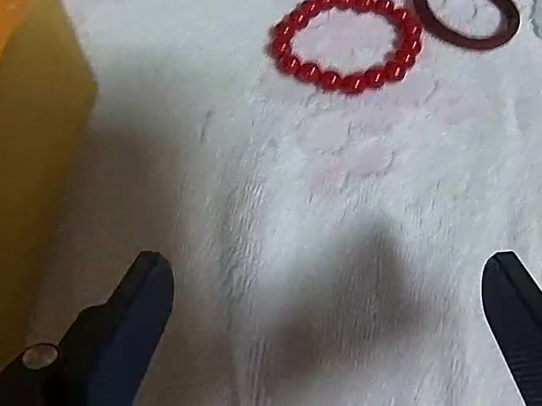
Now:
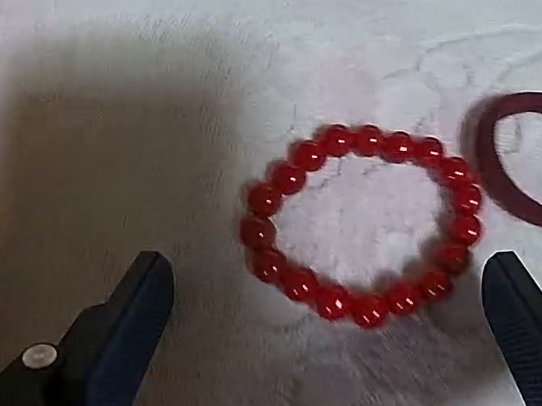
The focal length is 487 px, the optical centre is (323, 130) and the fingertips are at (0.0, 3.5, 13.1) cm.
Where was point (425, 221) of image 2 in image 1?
[385, 44]
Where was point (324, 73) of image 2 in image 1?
out of view
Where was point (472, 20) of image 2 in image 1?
out of view
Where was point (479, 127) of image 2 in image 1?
out of view
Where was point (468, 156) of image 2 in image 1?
[409, 6]
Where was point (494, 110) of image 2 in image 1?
out of view
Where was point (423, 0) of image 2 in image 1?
out of view
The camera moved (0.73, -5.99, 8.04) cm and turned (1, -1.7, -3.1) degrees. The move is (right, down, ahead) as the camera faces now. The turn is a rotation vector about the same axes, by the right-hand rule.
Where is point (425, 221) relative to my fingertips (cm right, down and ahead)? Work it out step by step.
Same point in image 1: (385, 44)
Lens distortion: small
Corrected for the turn = (385, 44) rotated by (-1, 1.7, 3.1) degrees = (404, 56)
Parallax in y = 56 - 221 = -165 px
Pixels from centre = 56 - 130 = -74 px
Depth = (focal length * move down - pixels from centre * move ahead) / parallax = (487 * (-5.99) - (-74) * 8.04) / (-165) = (-2917.13 - (-594.96)) / (-165) = -2322.17 / (-165) = 14.1 cm
Right of the camera = (x - centre x) * depth / focal length = (425 - 323) * 14.1 / 487 = 3.0 cm
Down from the camera = (y - centre y) * depth / focal length = (221 - 130) * 14.1 / 487 = 2.6 cm
From the fingertips = (right, down, depth) - fingertips = (3.0, 2.6, 14.1) - (0.0, 3.5, 13.1) = (3.0, -0.9, 1.0) cm
If I closed now, would that point be between the fingertips? maybe
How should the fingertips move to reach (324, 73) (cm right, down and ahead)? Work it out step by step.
Same point in image 1: out of view, so can't triangulate
Depth by eye ≈ 15.8 cm
Right of the camera = (x - centre x) * depth / focal length = (324 - 323) * 15.8 / 487 = 0.0 cm
Down from the camera = (y - centre y) * depth / focal length = (73 - 130) * 15.8 / 487 = -1.8 cm
From the fingertips = (right, down, depth) - fingertips = (0.0, -1.8, 15.8) - (0.0, 3.5, 13.1) = (0.0, -5.3, 2.7) cm
If I closed now, would that point be between the fingertips? no
